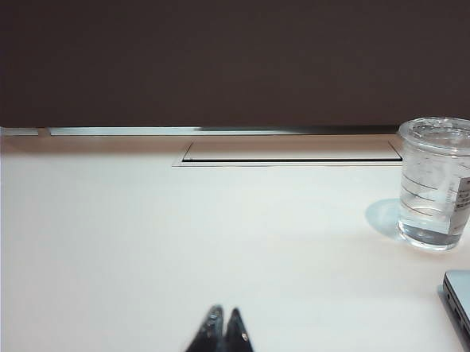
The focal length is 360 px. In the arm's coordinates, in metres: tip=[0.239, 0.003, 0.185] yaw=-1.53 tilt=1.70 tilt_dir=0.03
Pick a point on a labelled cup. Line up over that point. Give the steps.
Labelled cup: at (446, 185)
Where the gripper would land: below the picture
Gap right in the picture ~ 0.190 m
Gap up in the picture ~ 0.260 m
Picture right, in the arm's axes = (cos(yaw), sin(yaw)) = (cos(-1.53), sin(-1.53)) = (0.041, -0.999)
Picture up, in the arm's axes = (-sin(yaw), cos(yaw)) = (0.999, 0.041)
Move = gap right * picture right + gap up * picture up = 0.190 * (0.041, -0.999) + 0.260 * (0.999, 0.041) = (0.268, -0.179) m
Target = tip + move = (0.239, 0.003) + (0.268, -0.179) = (0.507, -0.176) m
Length of the move = sqrt(0.268**2 + (-0.179)**2) = 0.322 m
Already lined up (within 0.02 m)? 0.322 >= 0.02, so no
